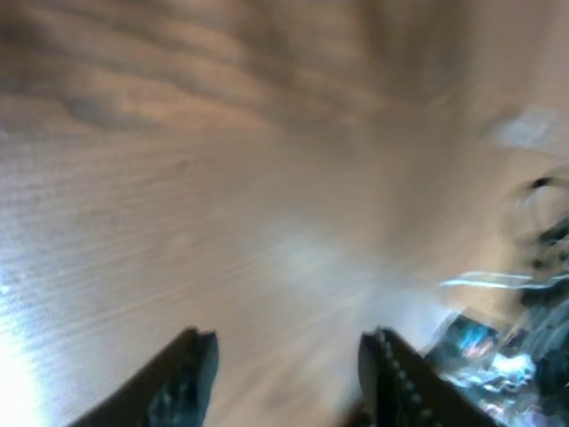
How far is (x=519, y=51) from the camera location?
61.6 centimetres

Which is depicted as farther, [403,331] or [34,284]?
[403,331]

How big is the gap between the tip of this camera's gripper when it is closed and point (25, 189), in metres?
0.104

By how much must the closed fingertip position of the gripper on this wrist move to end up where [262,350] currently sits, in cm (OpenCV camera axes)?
(-1.7, 6.7, 18.8)

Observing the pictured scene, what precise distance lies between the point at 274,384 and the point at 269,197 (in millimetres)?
169

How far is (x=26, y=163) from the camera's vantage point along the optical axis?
0.421 feet

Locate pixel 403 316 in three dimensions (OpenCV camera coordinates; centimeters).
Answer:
(17.5, 15.0, 56.1)

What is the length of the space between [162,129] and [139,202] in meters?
0.033

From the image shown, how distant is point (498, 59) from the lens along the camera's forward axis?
0.533 m

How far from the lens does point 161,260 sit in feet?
0.606

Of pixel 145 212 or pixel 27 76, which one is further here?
pixel 145 212

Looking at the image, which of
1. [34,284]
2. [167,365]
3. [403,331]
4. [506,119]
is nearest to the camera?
[167,365]

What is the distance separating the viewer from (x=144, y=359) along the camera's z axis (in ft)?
0.643

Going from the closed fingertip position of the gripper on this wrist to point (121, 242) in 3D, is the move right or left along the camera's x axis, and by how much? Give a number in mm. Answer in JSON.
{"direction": "left", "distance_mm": 70}

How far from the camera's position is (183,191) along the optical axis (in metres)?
0.182

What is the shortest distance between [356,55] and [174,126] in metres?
0.148

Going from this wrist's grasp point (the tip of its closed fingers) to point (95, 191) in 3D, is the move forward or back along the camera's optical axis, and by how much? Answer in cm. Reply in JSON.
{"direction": "forward", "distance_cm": 5.5}

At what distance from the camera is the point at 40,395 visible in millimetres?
159

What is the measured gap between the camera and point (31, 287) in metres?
0.142

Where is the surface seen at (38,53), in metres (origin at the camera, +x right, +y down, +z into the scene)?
(-0.078, -0.050, 0.122)

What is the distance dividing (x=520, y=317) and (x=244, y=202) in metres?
0.179

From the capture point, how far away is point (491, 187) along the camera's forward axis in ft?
2.568

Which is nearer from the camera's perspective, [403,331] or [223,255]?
[223,255]

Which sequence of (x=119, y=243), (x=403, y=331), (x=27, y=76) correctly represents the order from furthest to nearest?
(x=403, y=331)
(x=119, y=243)
(x=27, y=76)

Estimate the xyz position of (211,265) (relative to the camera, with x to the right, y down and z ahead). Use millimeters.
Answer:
(-40, 28, 213)

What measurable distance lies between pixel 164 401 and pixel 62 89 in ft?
0.365
